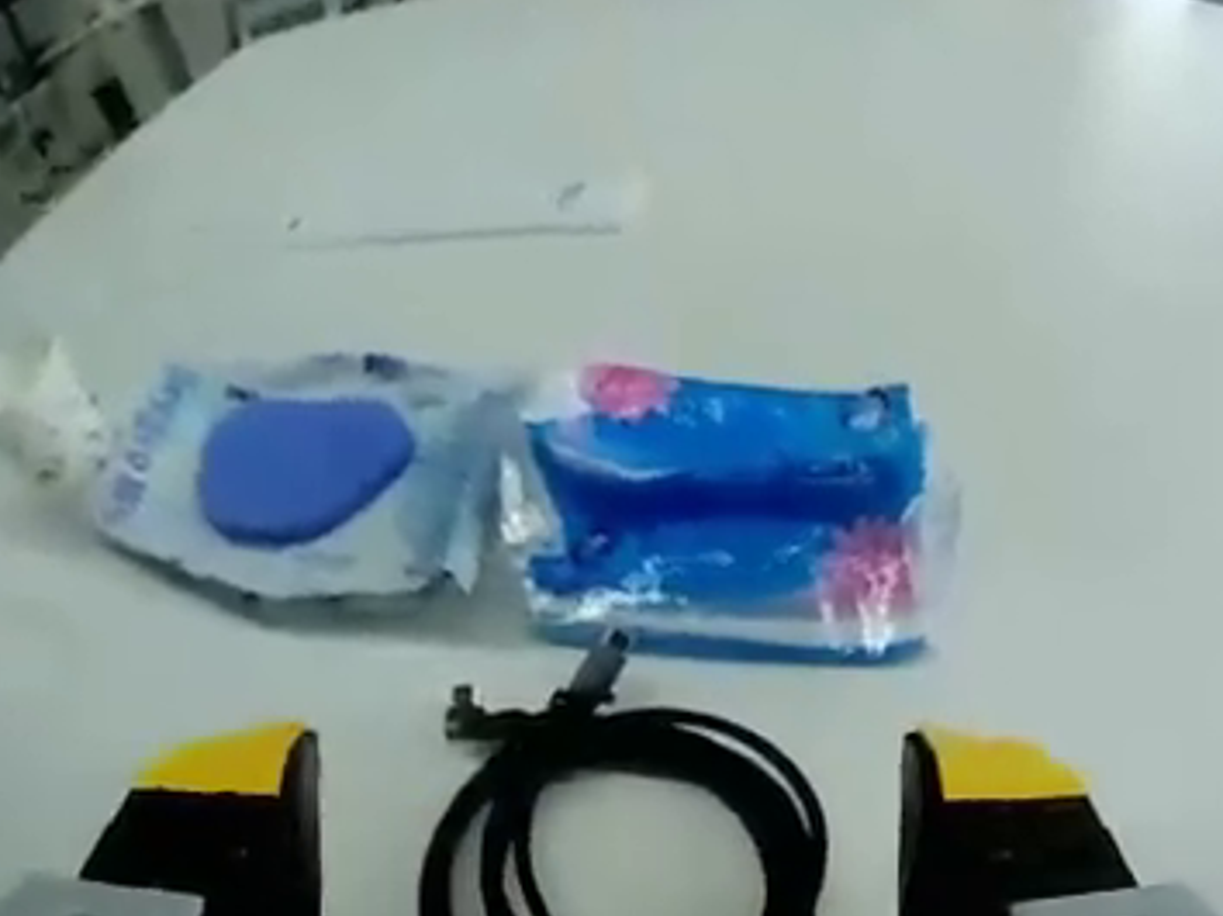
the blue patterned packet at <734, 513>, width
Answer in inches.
Somewhere near 5.1 in.

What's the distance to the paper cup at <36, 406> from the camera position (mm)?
The depth is 259 mm.

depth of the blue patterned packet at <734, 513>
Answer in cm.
Approximately 22.4 cm.

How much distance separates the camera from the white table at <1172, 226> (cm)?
Approximately 30.5 cm.

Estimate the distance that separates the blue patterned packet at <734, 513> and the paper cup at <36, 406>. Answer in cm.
Close to 29.9 cm.

